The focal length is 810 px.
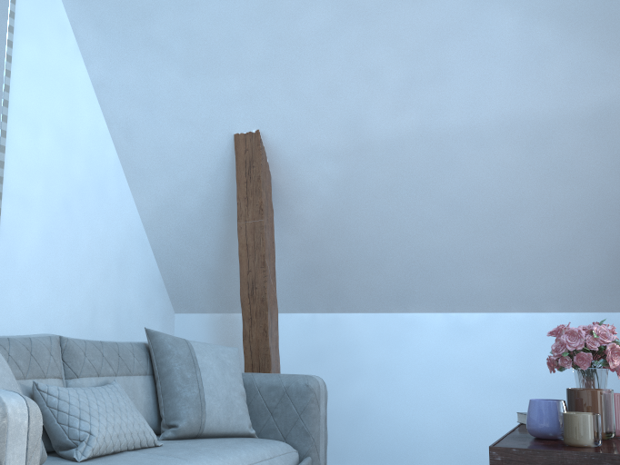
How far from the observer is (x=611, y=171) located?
3873mm

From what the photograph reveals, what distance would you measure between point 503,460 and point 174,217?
3026mm

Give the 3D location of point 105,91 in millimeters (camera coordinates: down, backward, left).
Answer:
(-777, -4349, 1125)

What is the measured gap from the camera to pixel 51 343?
2.96 metres

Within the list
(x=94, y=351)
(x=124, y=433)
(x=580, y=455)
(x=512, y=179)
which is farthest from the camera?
(x=512, y=179)

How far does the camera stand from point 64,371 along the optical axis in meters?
3.05

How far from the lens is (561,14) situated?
11.6ft

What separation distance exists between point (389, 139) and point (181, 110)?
113 centimetres

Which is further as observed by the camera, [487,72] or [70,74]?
[70,74]

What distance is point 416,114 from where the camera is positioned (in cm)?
396

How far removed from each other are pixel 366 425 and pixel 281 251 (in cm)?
110

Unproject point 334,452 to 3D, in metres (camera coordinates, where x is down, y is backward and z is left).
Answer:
(1.26, -4.66, -0.13)

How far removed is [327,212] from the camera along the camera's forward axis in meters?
4.41

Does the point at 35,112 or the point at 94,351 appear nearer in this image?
the point at 94,351

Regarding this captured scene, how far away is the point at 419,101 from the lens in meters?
3.92

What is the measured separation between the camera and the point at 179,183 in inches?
180

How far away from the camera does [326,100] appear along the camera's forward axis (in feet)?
13.3

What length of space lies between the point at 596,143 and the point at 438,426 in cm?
173

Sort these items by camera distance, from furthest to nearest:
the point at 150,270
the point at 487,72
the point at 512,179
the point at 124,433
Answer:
1. the point at 150,270
2. the point at 512,179
3. the point at 487,72
4. the point at 124,433

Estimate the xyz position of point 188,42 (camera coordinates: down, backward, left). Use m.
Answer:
(-0.97, -4.06, 0.62)

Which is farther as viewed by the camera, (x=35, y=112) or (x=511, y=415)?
(x=511, y=415)

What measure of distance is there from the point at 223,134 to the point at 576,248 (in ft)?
6.24

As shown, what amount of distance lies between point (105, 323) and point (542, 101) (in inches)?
99.3
